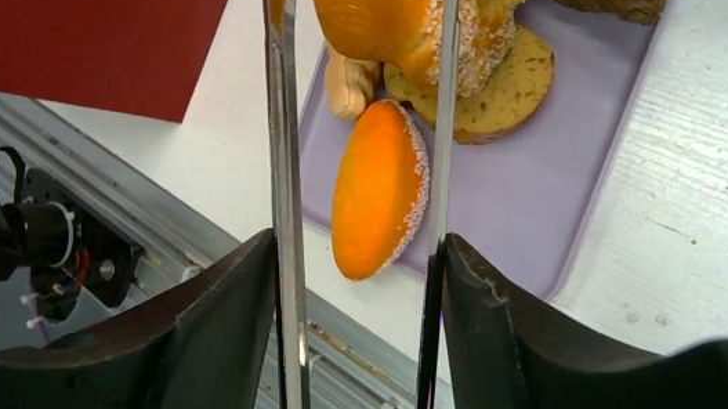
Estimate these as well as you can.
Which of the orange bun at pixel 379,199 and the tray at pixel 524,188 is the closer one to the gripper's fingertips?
orange bun
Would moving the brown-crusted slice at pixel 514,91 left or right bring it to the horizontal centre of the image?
left
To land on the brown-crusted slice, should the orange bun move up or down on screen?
up
